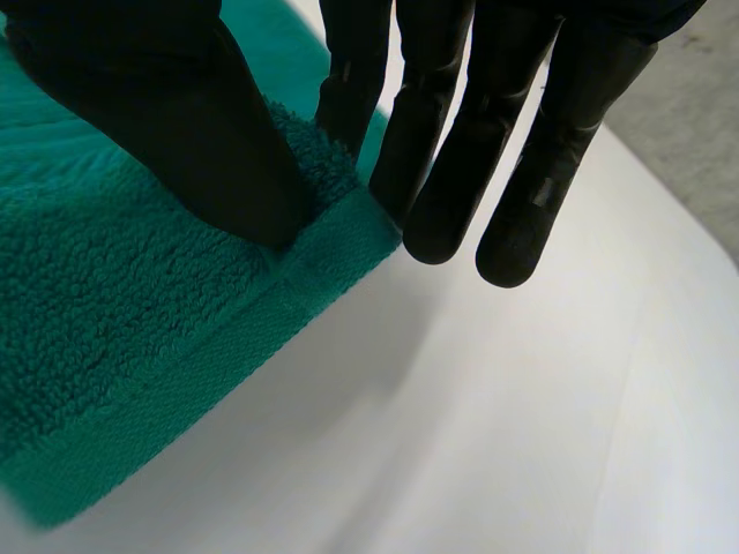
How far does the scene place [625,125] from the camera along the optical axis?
0.518 meters

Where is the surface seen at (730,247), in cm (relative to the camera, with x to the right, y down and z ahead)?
(42.2, -3.0, 52.1)

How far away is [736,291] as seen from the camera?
471mm

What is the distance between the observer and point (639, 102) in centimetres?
50.0

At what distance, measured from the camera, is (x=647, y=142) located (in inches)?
20.24

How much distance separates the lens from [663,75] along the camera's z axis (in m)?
0.477

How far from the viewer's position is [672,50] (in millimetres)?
463

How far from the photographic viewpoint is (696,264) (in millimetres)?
452

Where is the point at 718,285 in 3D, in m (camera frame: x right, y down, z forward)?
(0.356, 0.013, 0.454)

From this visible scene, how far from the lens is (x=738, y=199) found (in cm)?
49.4

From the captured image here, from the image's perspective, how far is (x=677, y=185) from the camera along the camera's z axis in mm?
519
